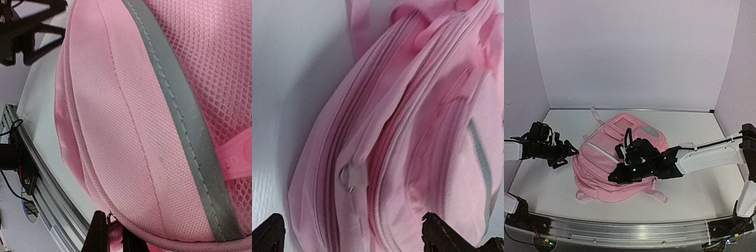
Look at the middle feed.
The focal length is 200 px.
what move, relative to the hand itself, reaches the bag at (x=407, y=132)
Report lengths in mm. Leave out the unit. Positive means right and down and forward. 33, -27, 50
